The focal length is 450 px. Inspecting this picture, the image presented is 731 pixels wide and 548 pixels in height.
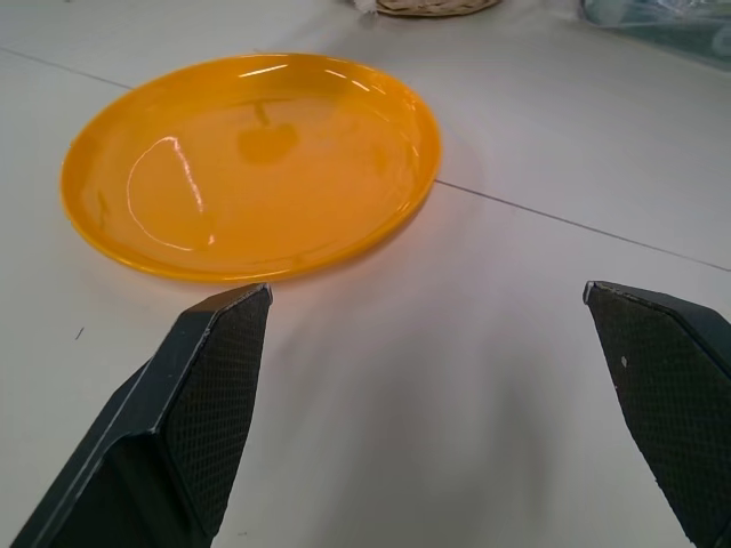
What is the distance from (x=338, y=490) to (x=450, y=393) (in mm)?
57

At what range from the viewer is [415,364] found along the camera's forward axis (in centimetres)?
18.6

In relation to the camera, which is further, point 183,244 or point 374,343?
point 183,244

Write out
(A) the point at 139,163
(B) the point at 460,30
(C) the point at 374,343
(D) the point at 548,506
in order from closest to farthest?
(D) the point at 548,506 < (C) the point at 374,343 < (A) the point at 139,163 < (B) the point at 460,30

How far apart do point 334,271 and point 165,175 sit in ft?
0.410

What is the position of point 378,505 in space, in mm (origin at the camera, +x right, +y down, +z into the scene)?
(6, 77, 149)

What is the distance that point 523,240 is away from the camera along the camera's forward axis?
9.46 inches

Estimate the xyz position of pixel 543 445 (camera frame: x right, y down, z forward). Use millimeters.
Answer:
(66, 62, 160)

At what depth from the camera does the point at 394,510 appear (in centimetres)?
14.8

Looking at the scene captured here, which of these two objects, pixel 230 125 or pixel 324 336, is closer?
pixel 324 336

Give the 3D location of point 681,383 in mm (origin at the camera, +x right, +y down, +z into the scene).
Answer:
(52, 18, 72)

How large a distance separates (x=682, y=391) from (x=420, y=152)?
21.4 centimetres

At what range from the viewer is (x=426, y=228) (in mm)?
245

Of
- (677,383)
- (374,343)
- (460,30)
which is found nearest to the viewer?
(677,383)

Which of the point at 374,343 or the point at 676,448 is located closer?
the point at 676,448

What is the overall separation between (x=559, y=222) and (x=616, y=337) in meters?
0.175

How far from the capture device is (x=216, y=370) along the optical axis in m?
0.072

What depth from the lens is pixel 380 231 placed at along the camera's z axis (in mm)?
212

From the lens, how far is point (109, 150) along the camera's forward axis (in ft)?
0.886

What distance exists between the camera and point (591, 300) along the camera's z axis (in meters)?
0.103

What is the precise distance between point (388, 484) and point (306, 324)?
0.246ft

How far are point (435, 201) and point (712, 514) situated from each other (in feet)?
0.689

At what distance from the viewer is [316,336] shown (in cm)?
19.5
